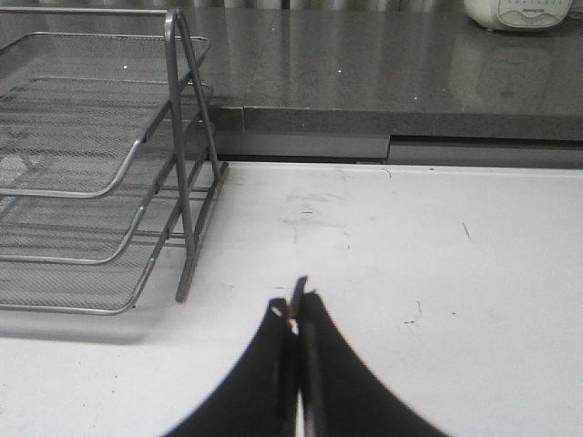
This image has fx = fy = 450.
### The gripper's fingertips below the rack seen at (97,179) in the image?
yes

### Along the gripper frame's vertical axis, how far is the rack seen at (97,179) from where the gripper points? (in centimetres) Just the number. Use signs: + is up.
-4.2

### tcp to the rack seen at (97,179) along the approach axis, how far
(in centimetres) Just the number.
27.3

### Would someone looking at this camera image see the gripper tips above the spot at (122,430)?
yes

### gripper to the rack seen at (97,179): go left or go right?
left

